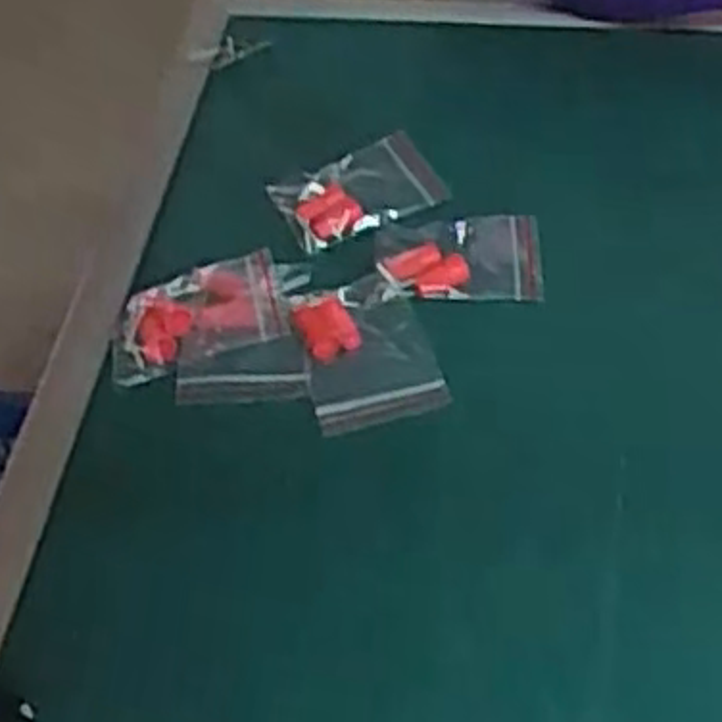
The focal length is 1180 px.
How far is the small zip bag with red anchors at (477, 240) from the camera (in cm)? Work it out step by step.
Opposite edges: (375, 256), (541, 256)
Physical span ~ 7.0 cm
Span in the image = 541 - 375 = 166 px
Distance = focal length * physical span / span in the image = 1180 * 7.0 / 166 = 49.8 cm
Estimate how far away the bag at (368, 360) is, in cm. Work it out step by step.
Opposite edges: (348, 284), (391, 421)
Physical span ~ 5.7 cm
Span in the image = sqrt((391 - 348)**2 + (421 - 284)**2) = 144 px
Distance = focal length * physical span / span in the image = 1180 * 5.7 / 144 = 46.7 cm
